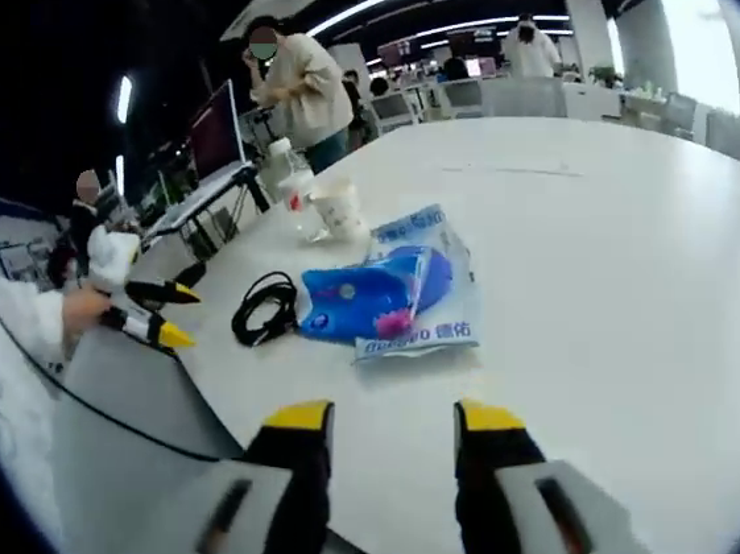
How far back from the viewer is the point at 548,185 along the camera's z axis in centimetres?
36.7

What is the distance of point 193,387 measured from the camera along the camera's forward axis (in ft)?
0.975

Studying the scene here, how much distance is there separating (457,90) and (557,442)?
2.725 meters

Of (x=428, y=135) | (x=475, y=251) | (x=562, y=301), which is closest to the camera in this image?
(x=562, y=301)

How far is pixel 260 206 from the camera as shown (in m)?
0.843

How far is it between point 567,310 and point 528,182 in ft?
0.938

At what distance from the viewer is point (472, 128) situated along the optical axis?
77.8 centimetres

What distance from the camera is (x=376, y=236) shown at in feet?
1.232

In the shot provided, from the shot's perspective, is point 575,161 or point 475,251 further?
point 575,161

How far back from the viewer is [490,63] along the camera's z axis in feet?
7.343

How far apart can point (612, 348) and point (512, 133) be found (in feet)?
2.327

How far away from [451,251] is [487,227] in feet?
0.252

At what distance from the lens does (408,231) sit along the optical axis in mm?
354

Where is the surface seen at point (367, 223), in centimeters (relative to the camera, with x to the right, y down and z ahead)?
(-0.5, -8.7, 44.6)

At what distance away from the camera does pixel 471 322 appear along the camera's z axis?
21.3 centimetres

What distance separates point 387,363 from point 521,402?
11.6 centimetres

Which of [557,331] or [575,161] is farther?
[575,161]

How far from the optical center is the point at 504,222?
0.329 m

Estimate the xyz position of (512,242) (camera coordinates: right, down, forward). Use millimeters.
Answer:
(167, -42, 295)

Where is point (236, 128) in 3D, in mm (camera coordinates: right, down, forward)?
(-335, -365, 558)

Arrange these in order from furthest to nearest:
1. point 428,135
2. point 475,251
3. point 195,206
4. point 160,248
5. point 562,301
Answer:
point 160,248 > point 428,135 > point 195,206 > point 475,251 > point 562,301

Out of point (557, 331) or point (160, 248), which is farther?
point (160, 248)

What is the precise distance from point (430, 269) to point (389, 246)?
0.279 ft
